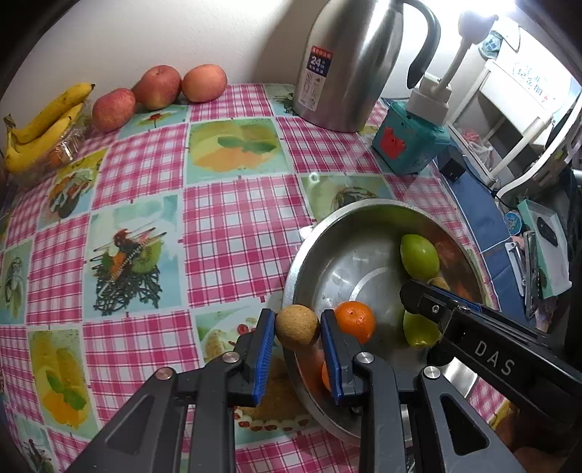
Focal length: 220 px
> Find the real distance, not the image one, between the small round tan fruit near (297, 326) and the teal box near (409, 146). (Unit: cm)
25.6 centimetres.
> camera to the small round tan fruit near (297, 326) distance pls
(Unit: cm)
11.7 centimetres.
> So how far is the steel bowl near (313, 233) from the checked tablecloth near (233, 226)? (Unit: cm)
7.6 centimetres.
